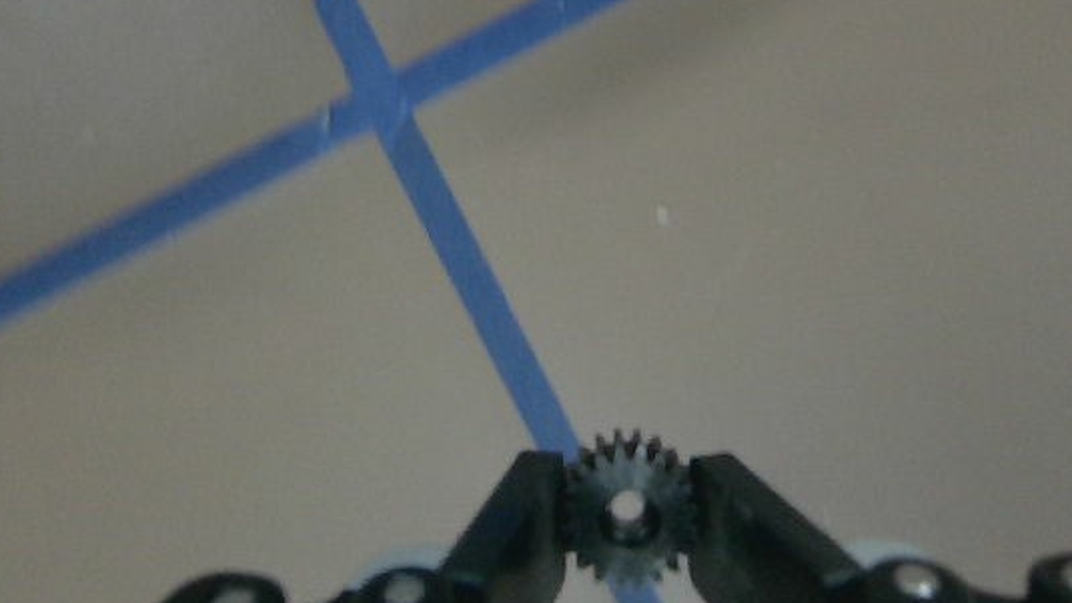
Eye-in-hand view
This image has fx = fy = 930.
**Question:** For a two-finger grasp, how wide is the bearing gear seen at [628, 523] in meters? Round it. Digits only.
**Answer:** 0.02

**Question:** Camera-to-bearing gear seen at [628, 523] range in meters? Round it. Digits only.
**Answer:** 0.14

